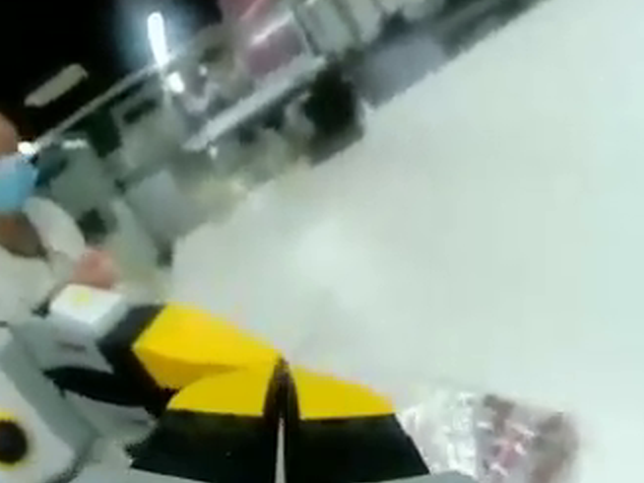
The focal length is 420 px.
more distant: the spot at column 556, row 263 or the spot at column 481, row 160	spot at column 481, row 160
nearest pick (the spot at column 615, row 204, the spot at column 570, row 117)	spot at column 615, row 204
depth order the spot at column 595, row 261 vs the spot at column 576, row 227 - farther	spot at column 576, row 227
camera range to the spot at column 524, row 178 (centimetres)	31
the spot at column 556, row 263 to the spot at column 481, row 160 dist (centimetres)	19
